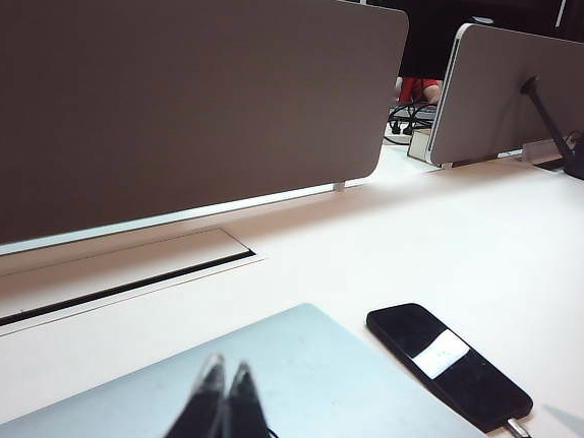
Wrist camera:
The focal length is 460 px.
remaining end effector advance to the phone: 253 millimetres.
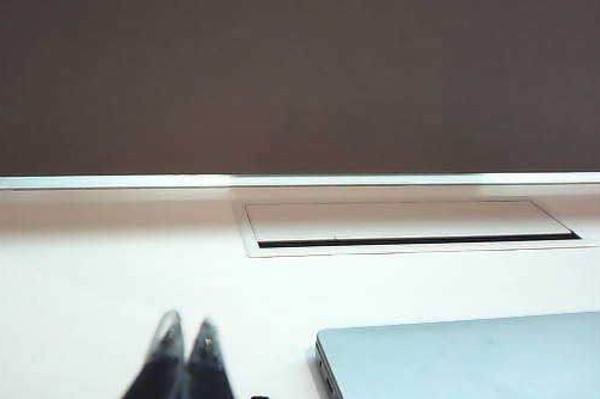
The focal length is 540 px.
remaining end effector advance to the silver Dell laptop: 202 millimetres.
